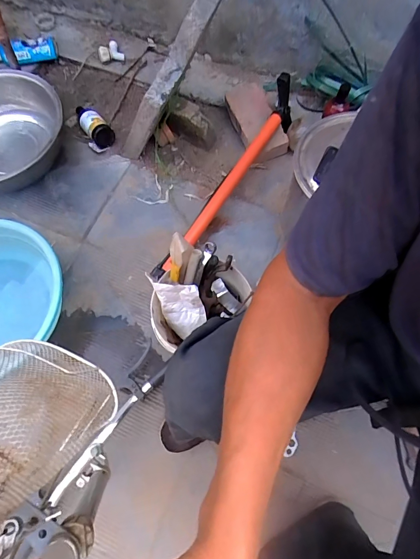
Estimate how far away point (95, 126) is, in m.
1.017
